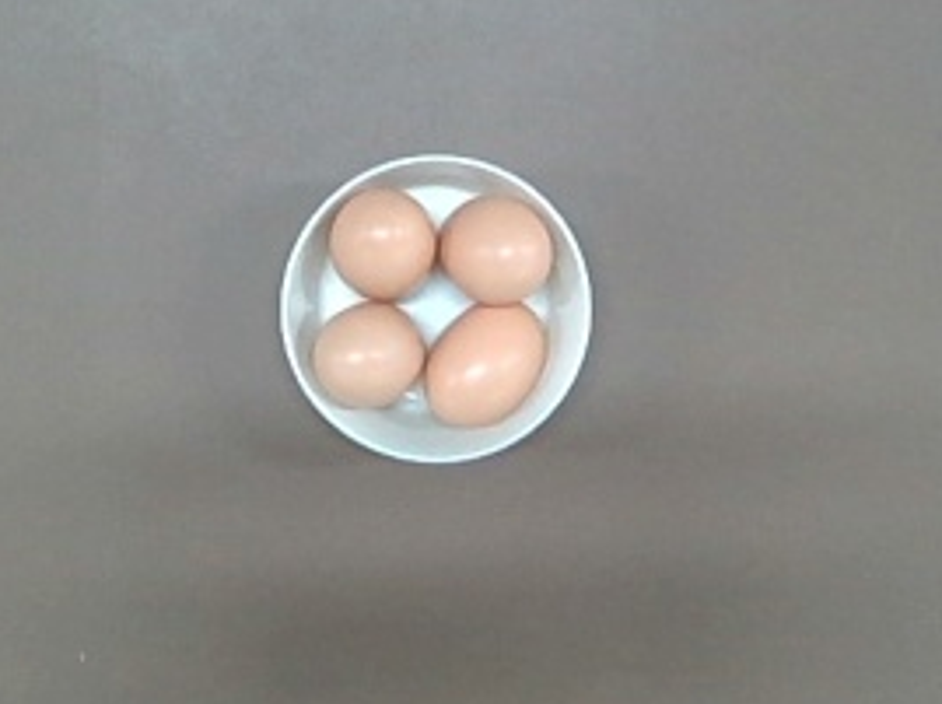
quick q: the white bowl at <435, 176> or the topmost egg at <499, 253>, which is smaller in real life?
The topmost egg
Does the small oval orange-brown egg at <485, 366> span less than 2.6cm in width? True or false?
False
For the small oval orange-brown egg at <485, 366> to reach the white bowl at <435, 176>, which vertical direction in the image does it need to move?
Up
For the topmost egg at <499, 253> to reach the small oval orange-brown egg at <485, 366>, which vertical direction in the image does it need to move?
Down
